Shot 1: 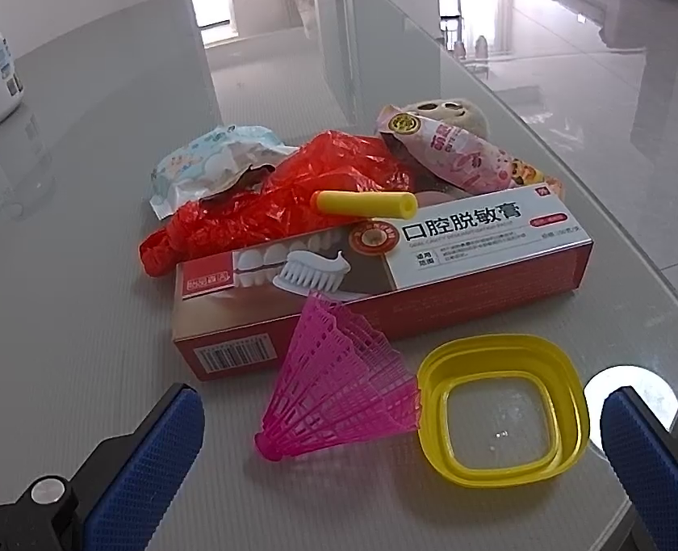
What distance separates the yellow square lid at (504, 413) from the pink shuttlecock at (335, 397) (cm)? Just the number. 7.9
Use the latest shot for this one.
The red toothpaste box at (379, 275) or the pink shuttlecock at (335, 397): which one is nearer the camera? pink shuttlecock
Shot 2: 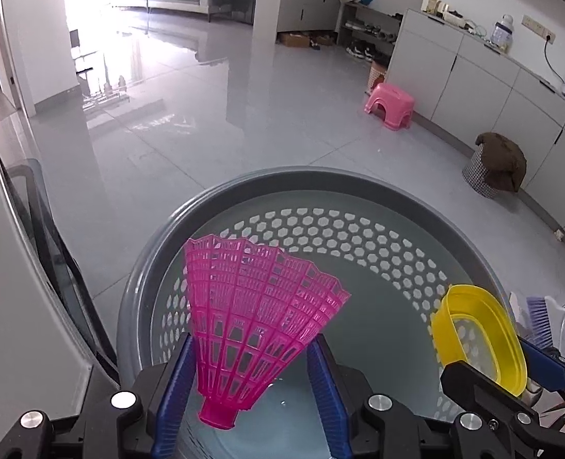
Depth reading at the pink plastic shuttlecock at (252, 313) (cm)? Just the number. 10.3
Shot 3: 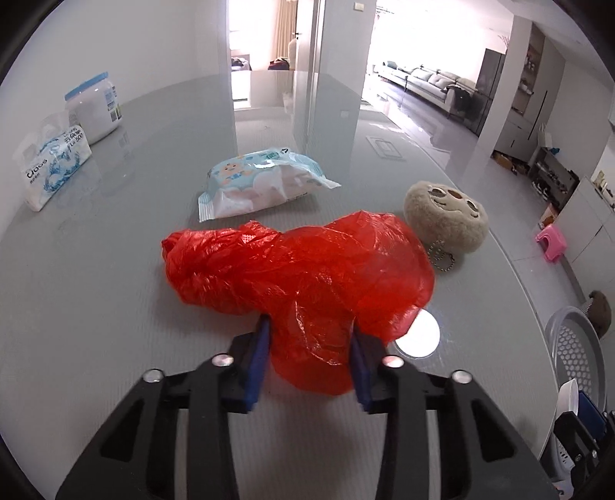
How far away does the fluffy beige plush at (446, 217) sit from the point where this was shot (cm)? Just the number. 14.3
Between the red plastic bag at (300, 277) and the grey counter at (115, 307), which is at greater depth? grey counter
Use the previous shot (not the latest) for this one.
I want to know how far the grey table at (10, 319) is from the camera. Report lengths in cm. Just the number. 10.4
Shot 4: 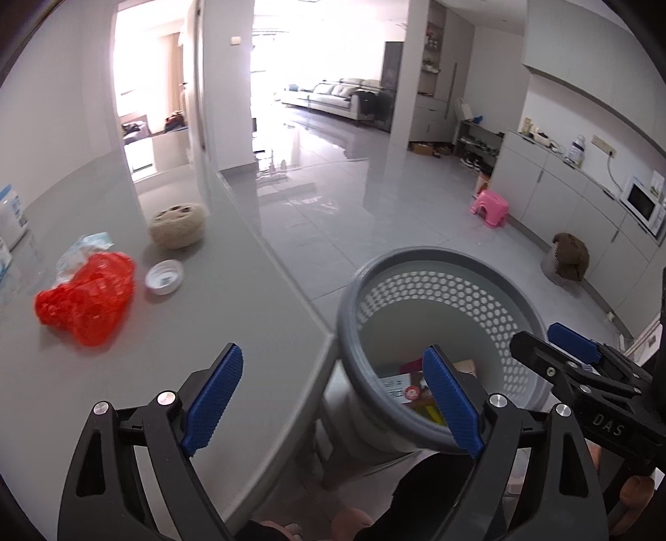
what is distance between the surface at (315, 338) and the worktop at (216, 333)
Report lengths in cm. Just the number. 8.1
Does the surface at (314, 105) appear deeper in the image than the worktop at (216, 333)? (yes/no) Yes
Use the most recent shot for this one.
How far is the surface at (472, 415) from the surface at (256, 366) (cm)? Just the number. 15.1
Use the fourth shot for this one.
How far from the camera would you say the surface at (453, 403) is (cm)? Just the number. 7.5
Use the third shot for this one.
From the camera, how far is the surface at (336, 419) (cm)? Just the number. 9.9
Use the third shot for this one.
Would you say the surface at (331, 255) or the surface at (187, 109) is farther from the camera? surface at (187, 109)
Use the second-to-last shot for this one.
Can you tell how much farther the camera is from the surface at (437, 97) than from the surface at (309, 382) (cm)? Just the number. 303.6
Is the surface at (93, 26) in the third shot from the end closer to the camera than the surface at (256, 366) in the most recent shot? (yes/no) No
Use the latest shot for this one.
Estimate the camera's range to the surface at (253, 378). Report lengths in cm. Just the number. 16.5
